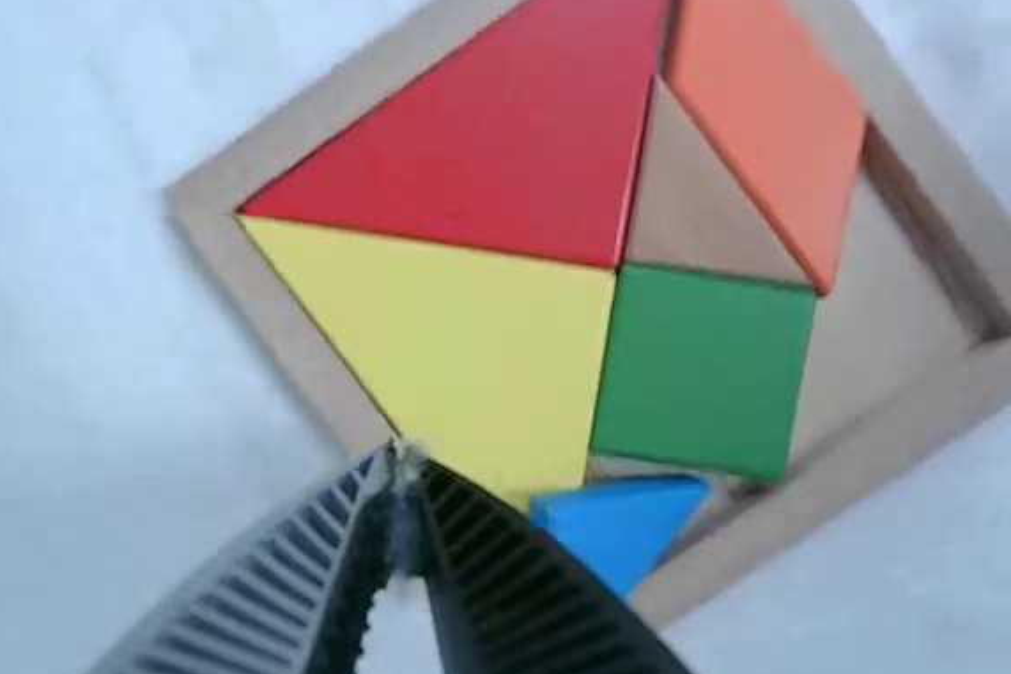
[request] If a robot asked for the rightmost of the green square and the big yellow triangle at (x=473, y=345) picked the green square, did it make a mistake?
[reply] no
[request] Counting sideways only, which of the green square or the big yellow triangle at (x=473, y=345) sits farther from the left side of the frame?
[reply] the green square
